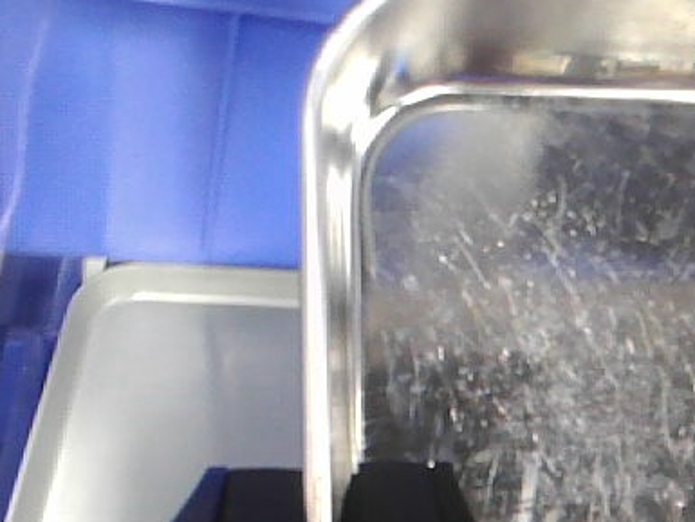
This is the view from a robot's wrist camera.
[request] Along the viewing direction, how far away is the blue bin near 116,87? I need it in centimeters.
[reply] Approximately 36.1 centimeters
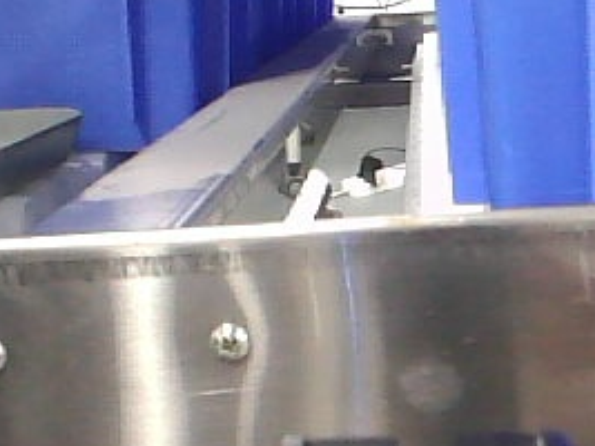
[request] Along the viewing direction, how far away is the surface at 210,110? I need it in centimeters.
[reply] Approximately 47.4 centimeters
